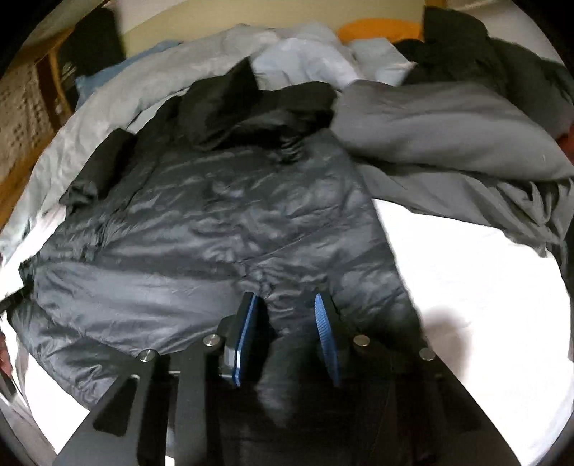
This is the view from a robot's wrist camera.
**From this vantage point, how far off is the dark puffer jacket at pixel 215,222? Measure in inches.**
6.9

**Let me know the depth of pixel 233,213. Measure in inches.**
7.0

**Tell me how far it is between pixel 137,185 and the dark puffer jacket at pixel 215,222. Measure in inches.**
7.6

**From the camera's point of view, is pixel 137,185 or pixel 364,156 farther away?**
pixel 137,185

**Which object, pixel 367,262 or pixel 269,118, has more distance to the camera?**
pixel 269,118

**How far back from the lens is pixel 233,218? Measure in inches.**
6.8

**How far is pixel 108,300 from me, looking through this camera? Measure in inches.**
5.2

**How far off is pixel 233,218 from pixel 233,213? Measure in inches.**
0.3

